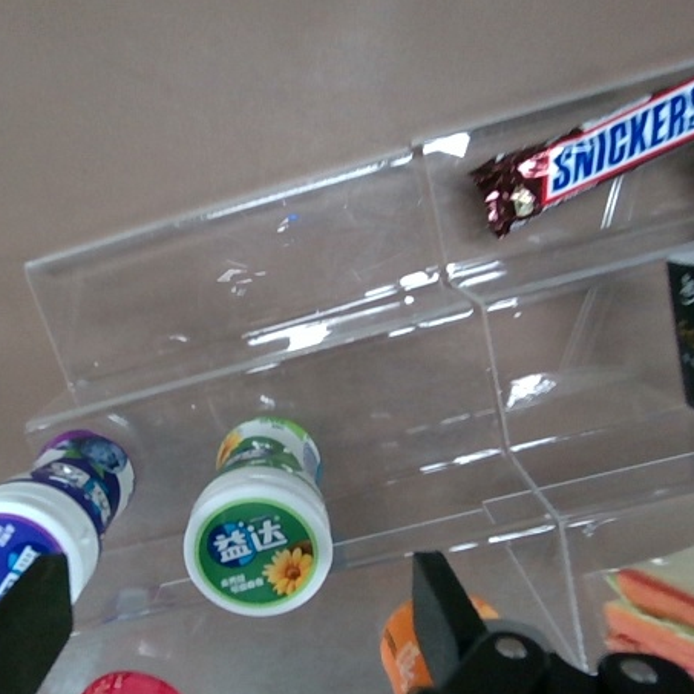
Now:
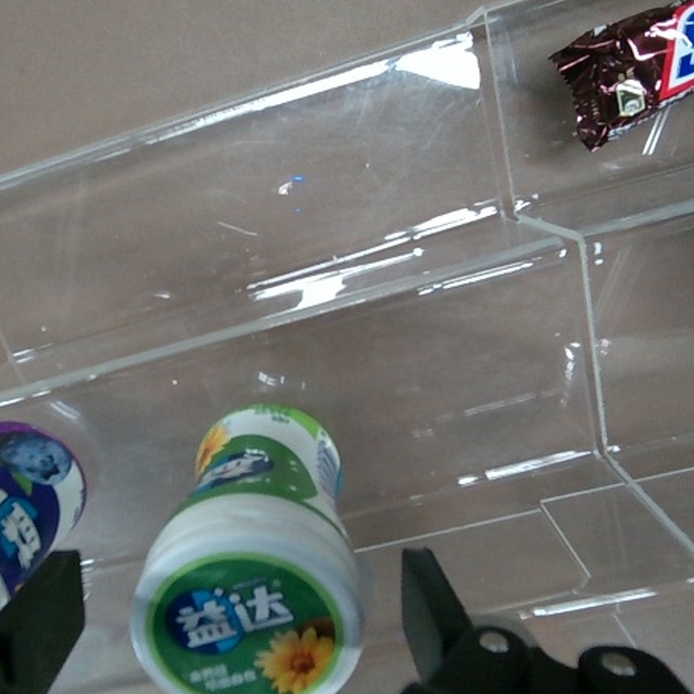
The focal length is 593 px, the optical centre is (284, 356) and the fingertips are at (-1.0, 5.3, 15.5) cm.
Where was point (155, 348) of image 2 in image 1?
[182, 378]
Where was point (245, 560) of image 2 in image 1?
[257, 503]
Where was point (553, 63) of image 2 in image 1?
[471, 178]
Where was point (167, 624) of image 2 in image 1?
[208, 546]
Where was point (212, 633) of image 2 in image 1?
[236, 552]
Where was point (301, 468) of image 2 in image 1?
[291, 456]
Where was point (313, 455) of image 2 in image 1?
[300, 450]
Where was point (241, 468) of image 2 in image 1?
[252, 454]
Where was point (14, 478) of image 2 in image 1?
[92, 467]
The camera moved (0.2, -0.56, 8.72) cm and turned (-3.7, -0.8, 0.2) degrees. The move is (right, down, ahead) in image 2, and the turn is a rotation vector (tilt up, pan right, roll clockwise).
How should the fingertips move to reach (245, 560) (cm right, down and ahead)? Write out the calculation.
In image 1: (257, 503)
Lens distortion: small
Without the rotation = (257, 503) rotated by (3.7, 0.8, -0.2) degrees = (266, 463)
Parallax in y = 463 - 560 = -97 px
Pixels from centre = 463 - 356 = 107 px
Depth = (focal length * move down - pixels from centre * move ahead) / parallax = (593 * (-0.56) - 107 * 8.72) / (-97) = (-332.08 - 933.04) / (-97) = -1265.12 / (-97) = 13.0 cm
Right of the camera = (x - centre x) * depth / focal length = (245 - 284) * 13.0 / 593 = -0.9 cm
Down from the camera = (y - centre y) * depth / focal length = (560 - 356) * 13.0 / 593 = 4.5 cm
Offset = (right, down, depth) - fingertips = (-0.9, 4.5, 13.0) - (-1.0, 5.3, 15.5) = (0.1, -0.8, -2.5) cm
Between the fingers? maybe
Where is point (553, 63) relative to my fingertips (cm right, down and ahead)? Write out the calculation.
In image 1: (471, 178)
Lens distortion: small
Without the rotation = (471, 178) rotated by (3.7, 0.8, -0.2) degrees = (484, 134)
Parallax in y = 134 - 63 = 71 px
Pixels from centre = 134 - 356 = -222 px
Depth = (focal length * move down - pixels from centre * move ahead) / parallax = (593 * (-0.56) - (-222) * 8.72) / 71 = (-332.08 - (-1935.84)) / 71 = 1603.76 / 71 = 22.6 cm
Right of the camera ~ 10.5 cm
Down from the camera ~ -11.3 cm
Offset = (right, down, depth) - fingertips = (10.5, -11.3, 22.6) - (-1.0, 5.3, 15.5) = (11.5, -16.6, 7.1) cm
Between the fingers? no
